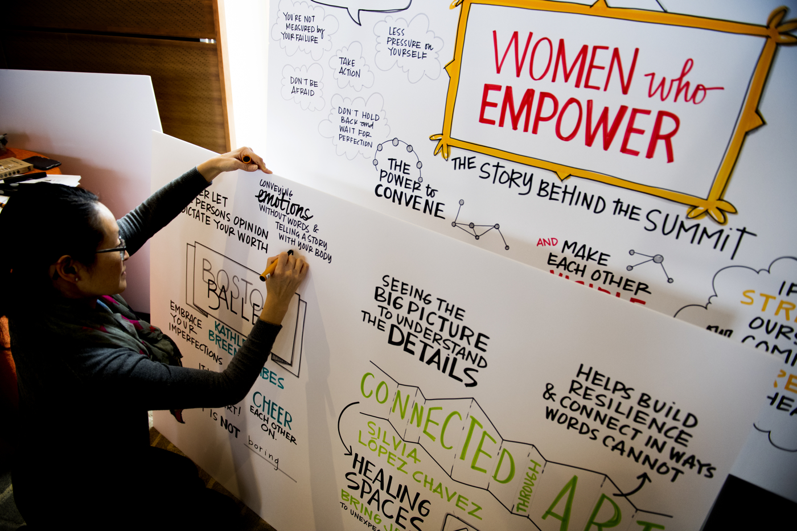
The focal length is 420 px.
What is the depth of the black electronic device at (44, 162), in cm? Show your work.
Edges: (24, 158), (56, 167)
True size ≈ 16.0 cm
Apparent size = √((56 - 24)² + (167 - 158)²) = 33 px
Distance from the camera = focal length · true size / apparent size = 420 · 16.0 / 33 = 203.6 cm
